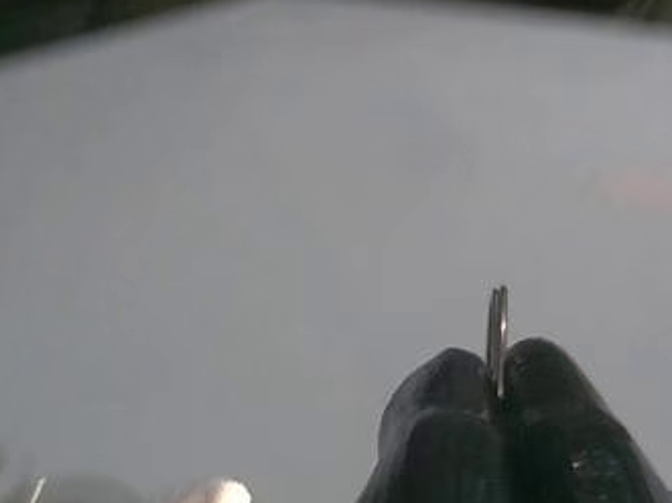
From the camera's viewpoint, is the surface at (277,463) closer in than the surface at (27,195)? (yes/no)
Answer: Yes.
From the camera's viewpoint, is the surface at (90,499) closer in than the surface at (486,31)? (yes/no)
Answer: Yes.
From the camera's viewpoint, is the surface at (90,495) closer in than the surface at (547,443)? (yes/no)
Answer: No.
